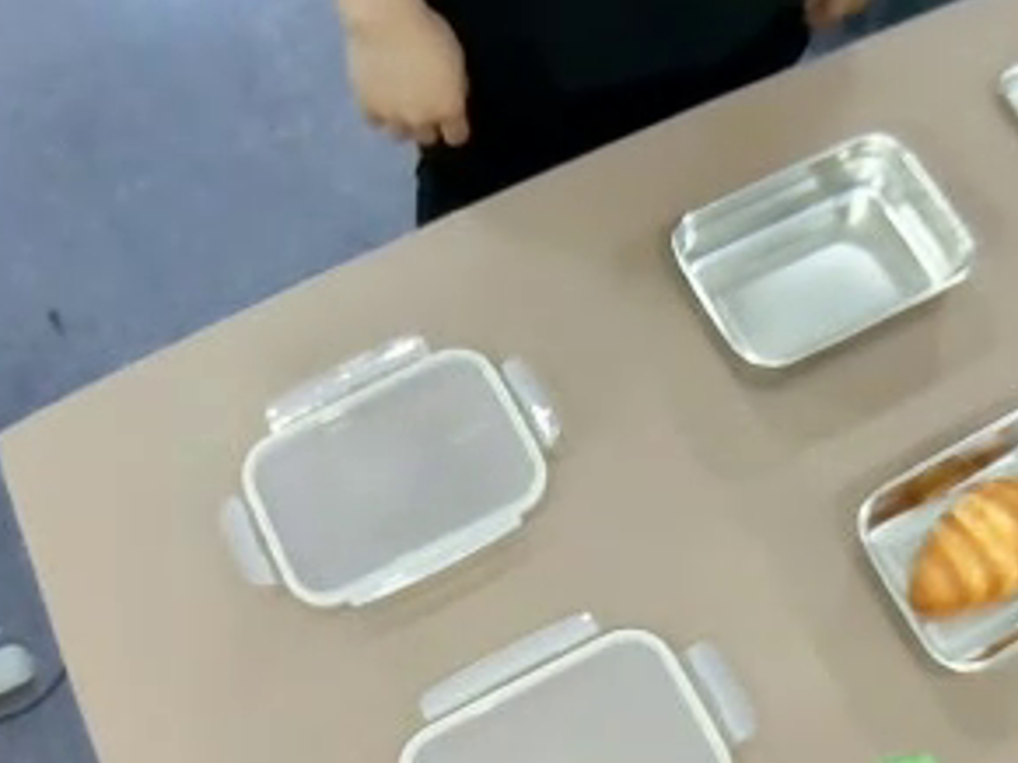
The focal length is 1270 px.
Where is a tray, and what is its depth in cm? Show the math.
Position in the image: (844, 239)
Opposite edges: (704, 308), (939, 191)
Apparent size = sqrt((939 - 704)**2 + (308 - 191)**2) = 263 px
True size ~ 18.6 cm
Distance from the camera = focal length * true size / apparent size = 1270 * 18.6 / 263 = 89.8 cm
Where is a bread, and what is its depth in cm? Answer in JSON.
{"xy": [1002, 537], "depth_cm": 74.1}
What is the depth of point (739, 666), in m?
0.776
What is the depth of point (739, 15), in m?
0.916
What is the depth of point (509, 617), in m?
0.800
